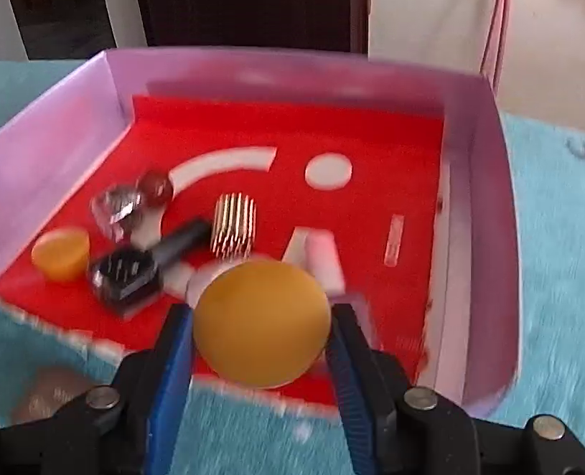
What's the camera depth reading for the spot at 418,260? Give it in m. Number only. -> 0.236
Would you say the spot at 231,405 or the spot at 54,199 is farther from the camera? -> spot at 54,199
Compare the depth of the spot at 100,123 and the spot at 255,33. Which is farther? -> spot at 255,33
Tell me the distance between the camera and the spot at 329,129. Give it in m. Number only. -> 0.306
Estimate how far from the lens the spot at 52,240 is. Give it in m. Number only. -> 0.237
